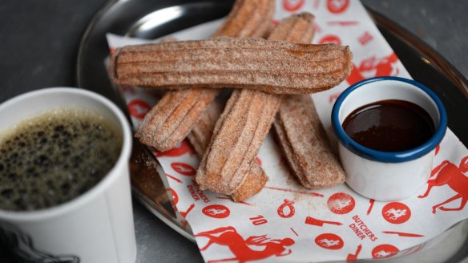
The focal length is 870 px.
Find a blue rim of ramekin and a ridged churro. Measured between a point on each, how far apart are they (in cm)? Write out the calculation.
Blue rim of ramekin: pixel (389, 154), depth ~ 47.9 cm
Ridged churro: pixel (233, 64), depth ~ 52.3 cm
Offset across the image ~ 10.1 cm
Depth offset = 52.3 - 47.9 = 4.4 cm
Straight-line distance = sqrt(offset across the image**2 + depth offset**2) = sqrt(10.1**2 + 4.4**2) = 11.0 cm
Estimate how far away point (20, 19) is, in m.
0.677
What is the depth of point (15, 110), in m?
0.444
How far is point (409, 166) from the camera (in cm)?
48.7
